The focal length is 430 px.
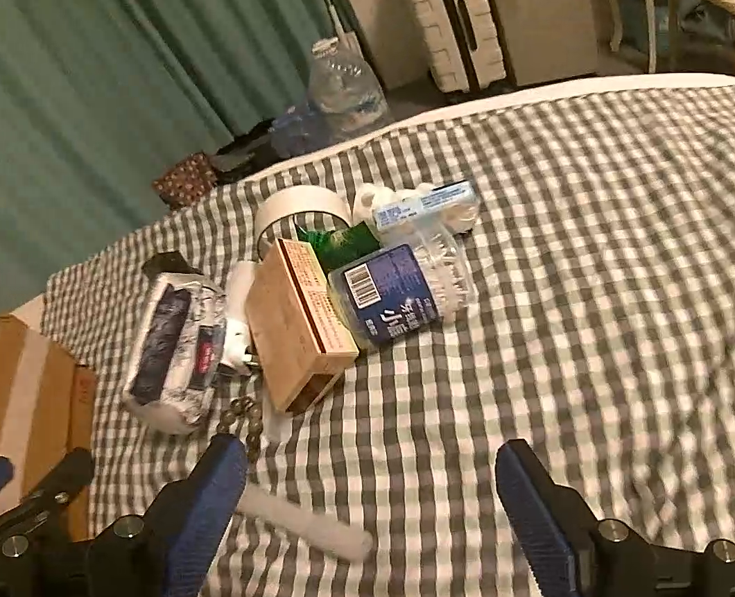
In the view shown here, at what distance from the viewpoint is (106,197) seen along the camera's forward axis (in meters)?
1.252

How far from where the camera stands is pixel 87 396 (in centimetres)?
39.9

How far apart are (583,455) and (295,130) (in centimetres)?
158.0

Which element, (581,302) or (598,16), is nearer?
(581,302)

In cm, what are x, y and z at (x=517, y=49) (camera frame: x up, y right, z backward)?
(95.9, 56.3, -136.2)

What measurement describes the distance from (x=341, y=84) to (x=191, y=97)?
36.88 inches

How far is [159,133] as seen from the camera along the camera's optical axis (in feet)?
5.496

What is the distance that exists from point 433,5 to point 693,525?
1.585 m

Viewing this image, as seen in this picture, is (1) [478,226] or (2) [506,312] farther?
(1) [478,226]

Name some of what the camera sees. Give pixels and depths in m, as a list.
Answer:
- checked bed (616, 295): 0.261 m
- white stick (304, 527): 0.251 m

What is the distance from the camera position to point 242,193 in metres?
0.449

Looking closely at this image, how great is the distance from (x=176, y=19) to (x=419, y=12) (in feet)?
3.781

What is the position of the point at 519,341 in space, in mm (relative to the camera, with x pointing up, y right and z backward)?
(-28, 102, -274)

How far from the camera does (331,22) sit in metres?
1.659

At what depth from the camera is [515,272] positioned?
30.3cm

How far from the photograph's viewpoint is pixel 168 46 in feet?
5.346

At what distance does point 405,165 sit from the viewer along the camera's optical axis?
0.398 metres

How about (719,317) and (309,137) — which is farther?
(309,137)
